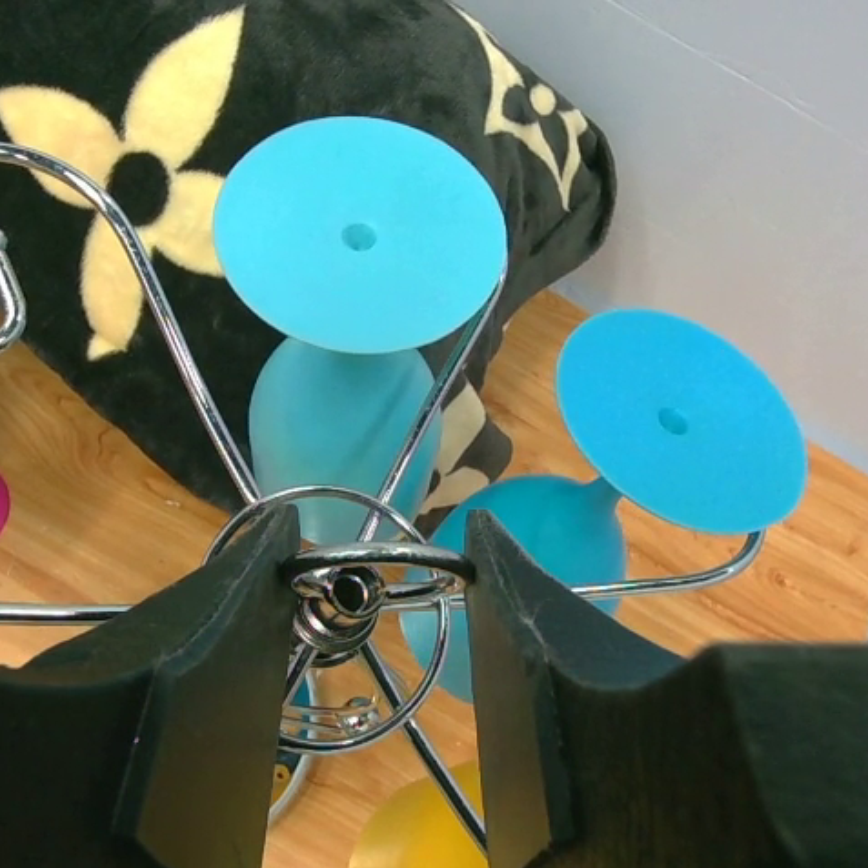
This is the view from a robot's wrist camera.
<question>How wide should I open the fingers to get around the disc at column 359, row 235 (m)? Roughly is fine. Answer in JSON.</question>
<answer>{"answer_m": 0.08}</answer>
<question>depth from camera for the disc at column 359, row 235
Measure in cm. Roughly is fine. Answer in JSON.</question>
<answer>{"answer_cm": 19}</answer>
